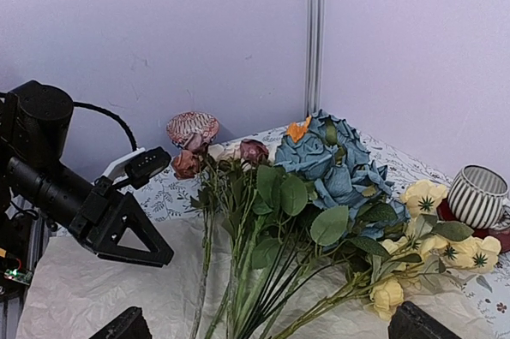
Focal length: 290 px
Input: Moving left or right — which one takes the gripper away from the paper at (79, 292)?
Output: right
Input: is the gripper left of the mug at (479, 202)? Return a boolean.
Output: true
